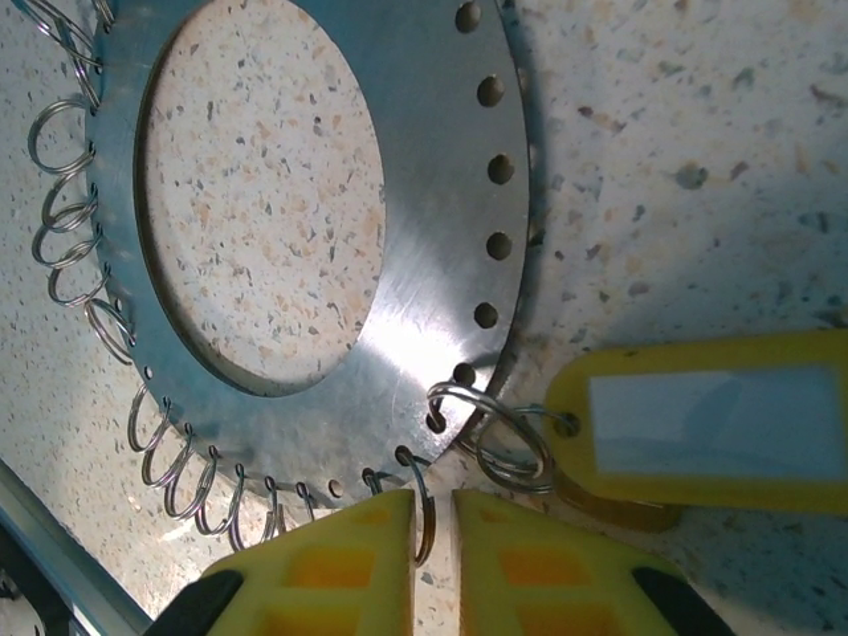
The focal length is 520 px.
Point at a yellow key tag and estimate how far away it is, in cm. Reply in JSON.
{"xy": [734, 423], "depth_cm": 6.6}
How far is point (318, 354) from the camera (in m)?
0.115
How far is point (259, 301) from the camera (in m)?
0.123
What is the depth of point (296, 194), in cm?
10.9
